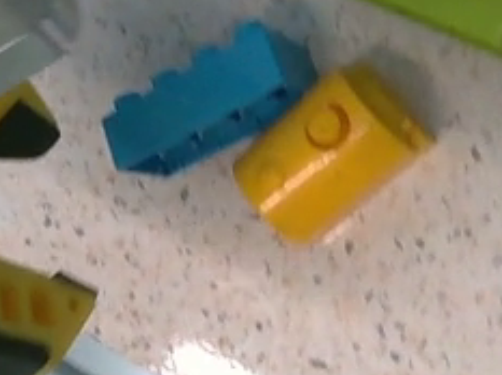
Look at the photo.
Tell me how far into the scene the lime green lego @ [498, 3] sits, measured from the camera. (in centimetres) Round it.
Its depth is about 21 centimetres.
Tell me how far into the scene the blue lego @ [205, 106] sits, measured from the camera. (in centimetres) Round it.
Its depth is about 25 centimetres.
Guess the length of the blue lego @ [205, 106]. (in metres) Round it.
Looks like 0.07 metres.
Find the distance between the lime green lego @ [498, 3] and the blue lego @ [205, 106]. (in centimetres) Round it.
9 centimetres or so.
